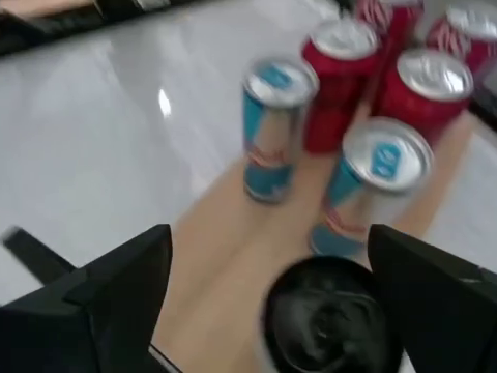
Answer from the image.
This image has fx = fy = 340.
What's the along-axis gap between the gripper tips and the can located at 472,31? approx. 8.4 inches
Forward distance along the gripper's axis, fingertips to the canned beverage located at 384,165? approx. 3.6 inches
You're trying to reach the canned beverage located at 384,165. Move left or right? right
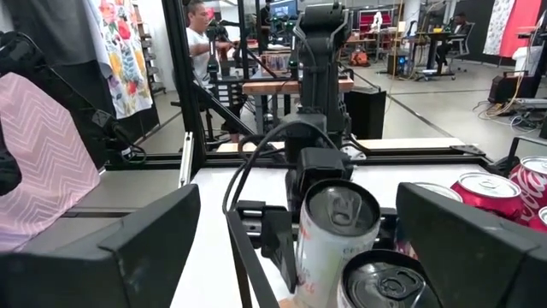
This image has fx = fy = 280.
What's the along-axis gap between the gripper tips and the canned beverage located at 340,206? approx. 3.3 inches
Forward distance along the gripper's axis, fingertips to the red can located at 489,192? approx. 6.1 inches
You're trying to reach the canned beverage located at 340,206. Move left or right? right
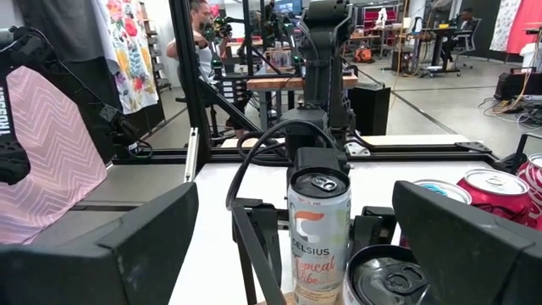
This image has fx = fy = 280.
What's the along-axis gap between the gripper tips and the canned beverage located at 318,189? approx. 4.8 inches
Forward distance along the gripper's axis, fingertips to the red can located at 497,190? approx. 5.9 inches
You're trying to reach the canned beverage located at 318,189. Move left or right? right
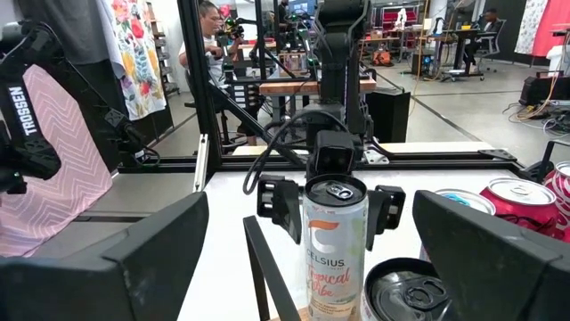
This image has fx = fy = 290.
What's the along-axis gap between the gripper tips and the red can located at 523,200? approx. 5.9 inches
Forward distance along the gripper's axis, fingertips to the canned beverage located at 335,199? approx. 4.7 inches
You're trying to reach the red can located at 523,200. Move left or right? right
